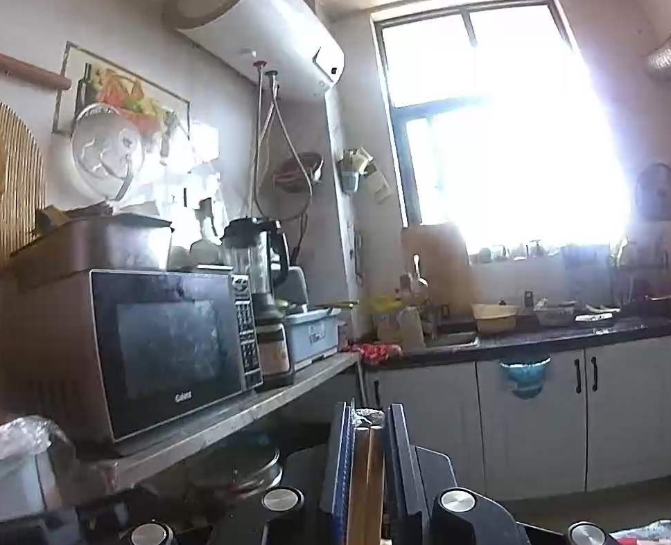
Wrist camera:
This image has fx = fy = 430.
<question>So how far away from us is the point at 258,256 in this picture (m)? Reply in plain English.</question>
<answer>The point at 258,256 lies at roughly 1.12m from the camera.</answer>
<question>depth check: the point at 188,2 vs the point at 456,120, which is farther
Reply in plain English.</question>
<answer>Depth comparison of the point at 188,2 and the point at 456,120: the farther is the point at 456,120.</answer>
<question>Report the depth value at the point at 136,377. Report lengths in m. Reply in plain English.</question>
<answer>The point at 136,377 sits 0.61m from the camera.</answer>
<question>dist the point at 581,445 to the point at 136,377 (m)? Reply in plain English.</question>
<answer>Between the point at 581,445 and the point at 136,377, the distance is 1.48m.</answer>
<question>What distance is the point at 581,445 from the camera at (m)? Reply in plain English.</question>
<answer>The estimated depth of the point at 581,445 from the camera is 1.29m.</answer>
